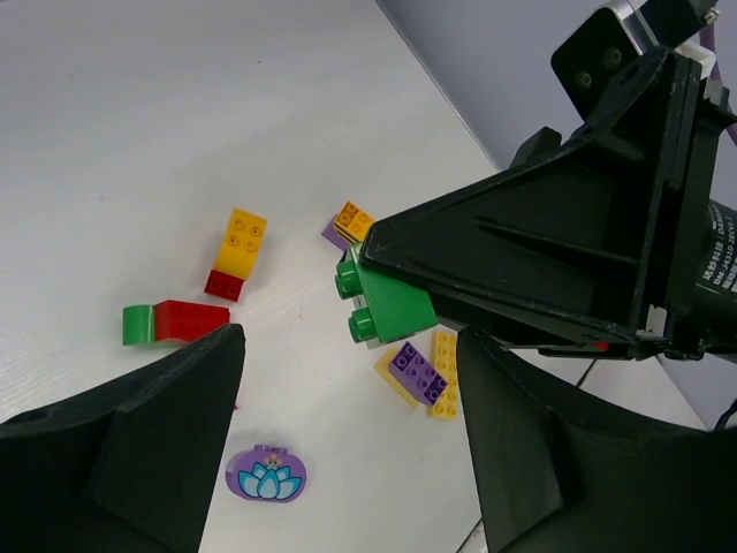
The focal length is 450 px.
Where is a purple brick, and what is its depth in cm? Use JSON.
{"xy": [410, 368], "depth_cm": 44.8}
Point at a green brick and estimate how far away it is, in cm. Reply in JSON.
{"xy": [139, 331], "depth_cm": 35.9}
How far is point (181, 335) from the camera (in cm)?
36.1
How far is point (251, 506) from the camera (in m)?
0.383
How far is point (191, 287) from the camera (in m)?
0.418
